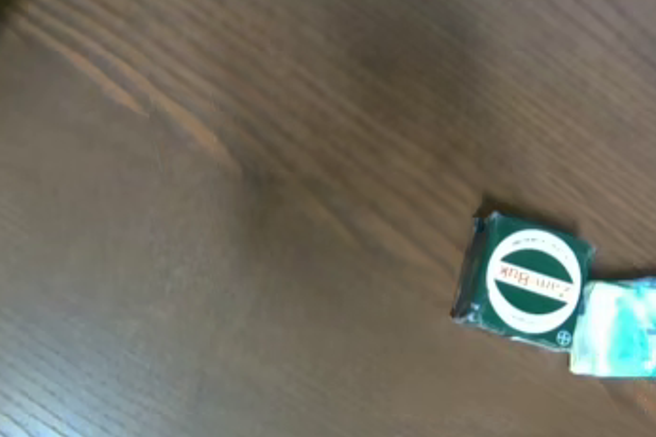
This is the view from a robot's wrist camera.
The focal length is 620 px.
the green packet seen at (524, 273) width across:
0.064 metres
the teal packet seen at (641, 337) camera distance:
0.332 metres
